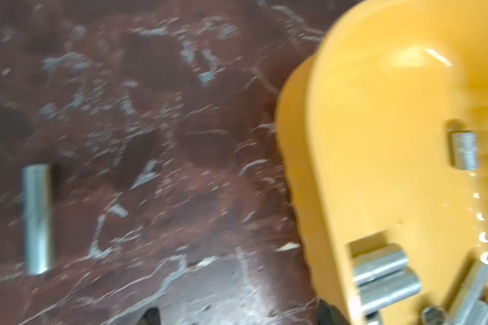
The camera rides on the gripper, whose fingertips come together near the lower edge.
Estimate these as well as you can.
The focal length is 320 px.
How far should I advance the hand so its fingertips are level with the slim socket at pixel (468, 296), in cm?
Approximately 8.5 centimeters.

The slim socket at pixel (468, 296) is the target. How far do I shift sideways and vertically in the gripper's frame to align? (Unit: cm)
Right: 15.5 centimeters / down: 9.7 centimeters.

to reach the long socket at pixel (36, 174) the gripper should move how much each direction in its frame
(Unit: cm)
Left: 9.4 centimeters / up: 0.9 centimeters / forward: 6.2 centimeters.

